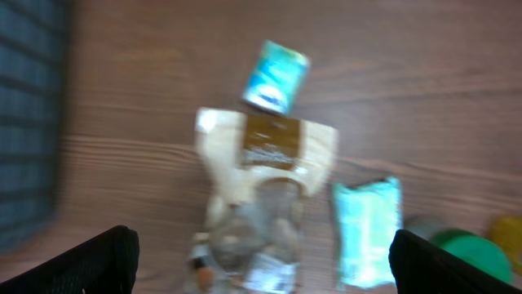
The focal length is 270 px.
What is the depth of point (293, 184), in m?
0.30
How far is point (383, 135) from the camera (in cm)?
32.2
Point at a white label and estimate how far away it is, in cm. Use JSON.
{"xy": [271, 276], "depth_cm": 29.0}
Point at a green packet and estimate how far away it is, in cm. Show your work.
Position in the image: (283, 64)
Edges: (264, 108), (289, 49)
Size in pixels = √((289 - 264)² + (108 - 49)²) = 64 px
Actual size ≈ 7.4 cm
Depth = focal length · actual size / size in pixels = 270 · 7.4 / 64 = 31.2 cm
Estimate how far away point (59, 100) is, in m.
0.32
